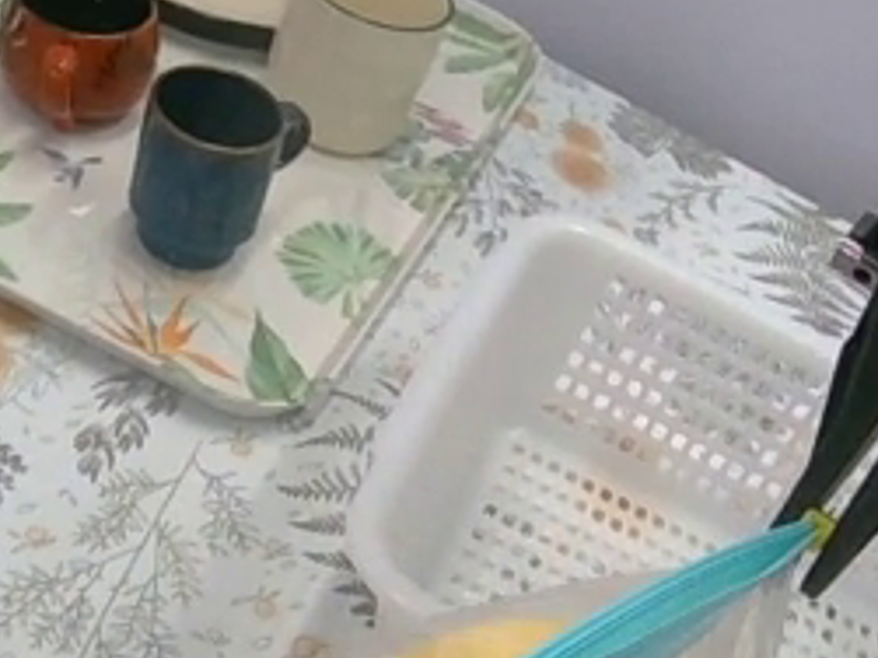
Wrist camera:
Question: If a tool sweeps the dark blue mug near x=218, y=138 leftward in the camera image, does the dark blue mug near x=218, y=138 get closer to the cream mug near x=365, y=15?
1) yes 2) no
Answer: 2

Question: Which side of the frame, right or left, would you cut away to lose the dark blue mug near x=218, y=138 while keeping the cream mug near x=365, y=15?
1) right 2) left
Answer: 2

